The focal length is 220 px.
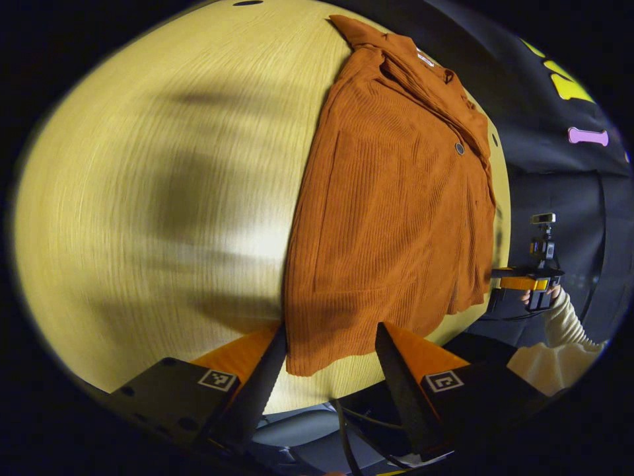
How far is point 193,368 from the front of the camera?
0.067 metres

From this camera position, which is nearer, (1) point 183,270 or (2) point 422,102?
(1) point 183,270

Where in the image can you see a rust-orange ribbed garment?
(391, 198)

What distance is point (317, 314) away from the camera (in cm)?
15.8

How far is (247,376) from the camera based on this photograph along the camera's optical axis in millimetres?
74

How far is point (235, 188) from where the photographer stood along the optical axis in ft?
0.423

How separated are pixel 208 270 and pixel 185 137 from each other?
0.336 ft

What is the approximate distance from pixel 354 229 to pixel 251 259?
0.271 feet

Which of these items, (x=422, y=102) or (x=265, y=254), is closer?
(x=265, y=254)

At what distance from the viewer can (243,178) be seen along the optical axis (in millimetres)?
130

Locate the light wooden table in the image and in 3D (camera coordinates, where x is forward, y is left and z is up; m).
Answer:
(166,198), at (0.107, 0.096, 0.029)

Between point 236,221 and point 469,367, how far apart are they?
0.538ft

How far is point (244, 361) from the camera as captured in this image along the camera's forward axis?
8.7 centimetres

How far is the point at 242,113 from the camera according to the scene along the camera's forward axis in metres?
0.121

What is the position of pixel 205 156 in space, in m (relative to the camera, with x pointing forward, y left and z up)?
(0.116, 0.074, 0.061)

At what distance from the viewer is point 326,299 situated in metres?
0.161

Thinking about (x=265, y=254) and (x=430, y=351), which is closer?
(x=430, y=351)

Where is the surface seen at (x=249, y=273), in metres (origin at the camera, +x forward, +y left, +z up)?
(0.140, 0.047, -0.027)

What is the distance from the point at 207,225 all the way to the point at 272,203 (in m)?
0.047
